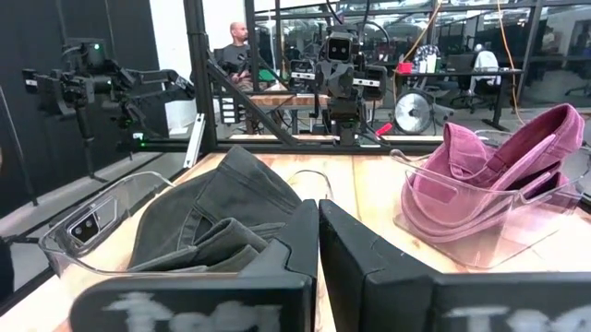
The spot at pixel (43, 182) appears at a camera distance of 8 ft.
The distance between the lens and the spot at pixel (486, 270) is 1 ft.
Depth-wise, of the spot at pixel (510, 101) and the spot at pixel (344, 155), the nearer is the spot at pixel (344, 155).
Taking depth into account, the spot at pixel (486, 270) and the spot at pixel (43, 182) are 11 ft apart.
The segment joining the spot at pixel (524, 166) and the spot at pixel (465, 83) has a length of 16 ft.
The 3D distance between the spot at pixel (510, 101) and the spot at pixel (344, 155) comes to 16 ft.
Between the spot at pixel (524, 166) and the spot at pixel (75, 188), the one closer to the camera is the spot at pixel (524, 166).
